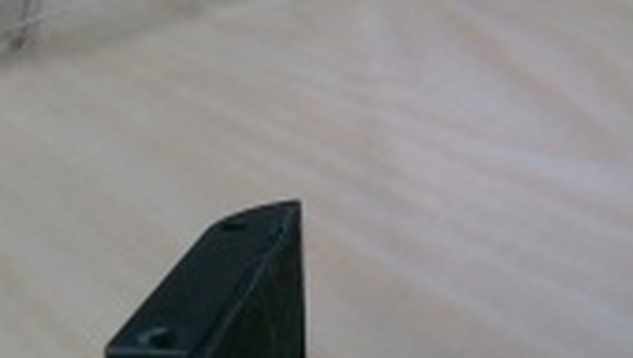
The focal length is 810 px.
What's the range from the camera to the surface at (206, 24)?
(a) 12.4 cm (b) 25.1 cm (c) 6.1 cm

b

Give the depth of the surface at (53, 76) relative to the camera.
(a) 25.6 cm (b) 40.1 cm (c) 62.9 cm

a

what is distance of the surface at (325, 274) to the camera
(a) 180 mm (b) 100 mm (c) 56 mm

a

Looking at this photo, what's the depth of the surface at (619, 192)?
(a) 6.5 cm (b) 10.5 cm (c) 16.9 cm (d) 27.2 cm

c

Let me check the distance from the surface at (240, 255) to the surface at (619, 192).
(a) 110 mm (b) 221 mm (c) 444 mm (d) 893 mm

a

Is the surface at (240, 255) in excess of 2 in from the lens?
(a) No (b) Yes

b

